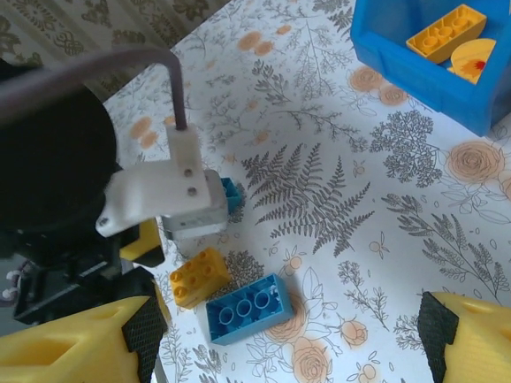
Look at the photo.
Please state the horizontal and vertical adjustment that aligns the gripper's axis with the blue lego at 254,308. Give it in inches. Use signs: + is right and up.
-0.9, -5.0
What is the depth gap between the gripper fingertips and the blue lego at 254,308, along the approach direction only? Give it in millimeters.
127
